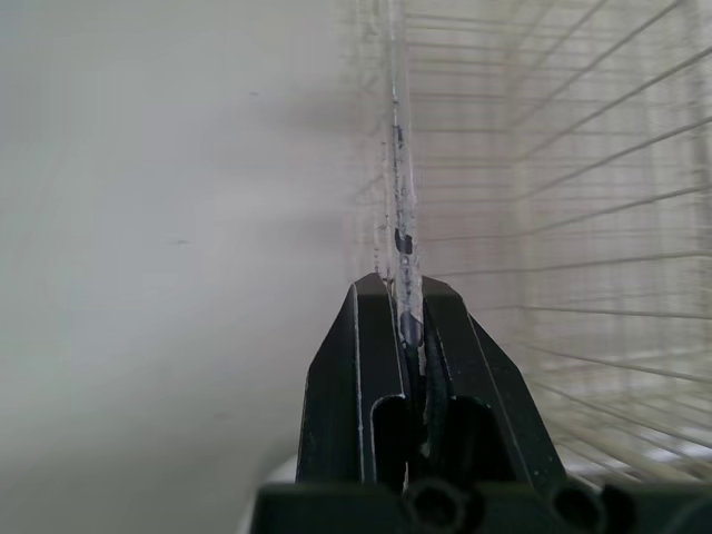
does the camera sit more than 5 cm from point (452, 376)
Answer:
Yes
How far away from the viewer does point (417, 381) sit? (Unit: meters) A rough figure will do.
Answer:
It's about 0.07 m away.
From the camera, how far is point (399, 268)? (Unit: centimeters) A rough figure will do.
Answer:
I'd say 7 cm.
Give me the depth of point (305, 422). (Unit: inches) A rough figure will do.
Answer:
I'd say 2 in.
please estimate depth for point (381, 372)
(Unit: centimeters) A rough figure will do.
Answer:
Its depth is about 6 cm.
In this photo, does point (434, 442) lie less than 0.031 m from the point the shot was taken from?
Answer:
No
